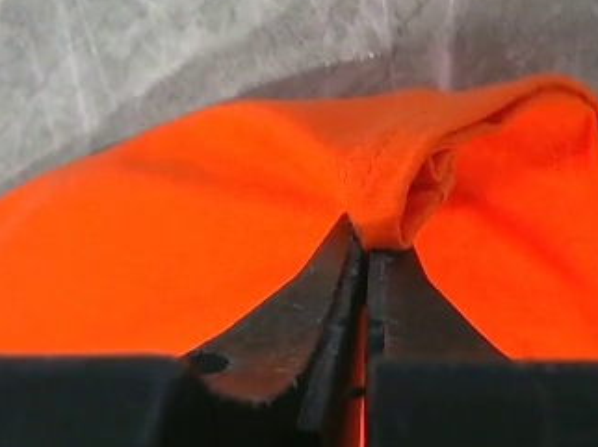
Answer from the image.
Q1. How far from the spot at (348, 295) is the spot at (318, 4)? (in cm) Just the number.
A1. 17.0

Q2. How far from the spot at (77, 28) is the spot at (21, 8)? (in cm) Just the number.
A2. 2.6

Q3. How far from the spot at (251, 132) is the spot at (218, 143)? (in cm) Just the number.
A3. 1.4

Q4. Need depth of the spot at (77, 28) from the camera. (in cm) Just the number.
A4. 28.8

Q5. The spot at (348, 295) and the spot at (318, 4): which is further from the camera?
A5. spot at (318, 4)

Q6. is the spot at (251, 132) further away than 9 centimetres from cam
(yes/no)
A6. yes

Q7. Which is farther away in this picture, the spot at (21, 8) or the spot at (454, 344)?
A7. spot at (21, 8)

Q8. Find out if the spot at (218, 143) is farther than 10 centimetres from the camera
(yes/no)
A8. yes

